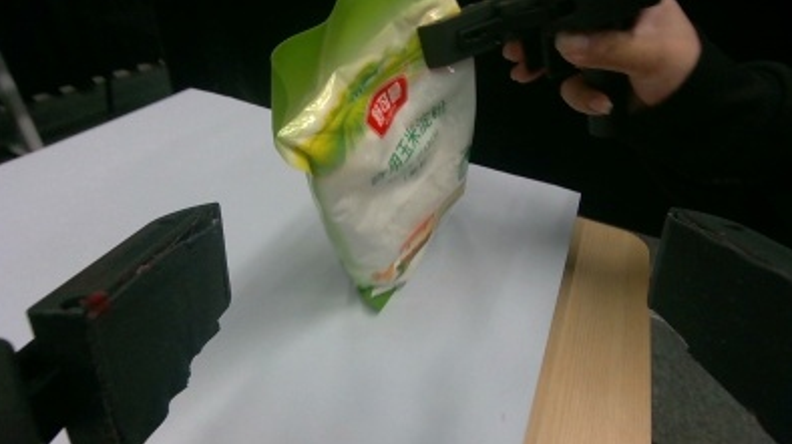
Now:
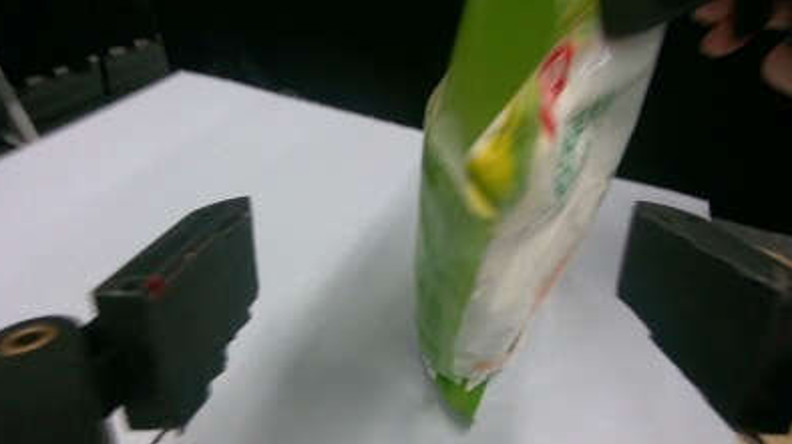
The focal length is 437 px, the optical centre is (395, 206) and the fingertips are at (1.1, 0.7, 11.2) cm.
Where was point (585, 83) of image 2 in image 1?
[421, 97]
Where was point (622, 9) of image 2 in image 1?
[435, 50]
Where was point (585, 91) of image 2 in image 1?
[422, 102]
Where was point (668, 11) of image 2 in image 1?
[463, 52]
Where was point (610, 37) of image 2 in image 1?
[430, 68]
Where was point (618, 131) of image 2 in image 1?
[462, 125]
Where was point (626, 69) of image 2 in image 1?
[447, 86]
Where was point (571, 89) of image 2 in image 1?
[411, 102]
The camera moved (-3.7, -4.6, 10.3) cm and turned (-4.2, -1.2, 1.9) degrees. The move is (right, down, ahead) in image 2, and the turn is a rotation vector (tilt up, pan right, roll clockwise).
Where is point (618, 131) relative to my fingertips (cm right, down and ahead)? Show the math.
Match in image 1: (462, 125)
Lens distortion: small
Corrected for the turn = (462, 125) rotated by (4.2, 1.2, -1.9) degrees = (469, 89)
Shift in x = 469 - 618 = -149 px
Pixels from centre = 469 - 395 = 74 px
Depth = (focal length * move right - pixels from centre * move ahead) / shift = (437 * (-3.7) - 74 * 10.3) / (-149) = (-1616.9 - 762.2) / (-149) = -2379.1 / (-149) = 16.0 cm
Right of the camera = (x - centre x) * depth / focal length = (618 - 395) * 16.0 / 437 = 8.2 cm
Down from the camera = (y - centre y) * depth / focal length = (131 - 206) * 16.0 / 437 = -2.7 cm
From the fingertips = (right, down, depth) - fingertips = (8.2, -2.7, 16.0) - (1.1, 0.7, 11.2) = (7.1, -3.4, 4.8) cm
Would closing now pinch that exact spot? no
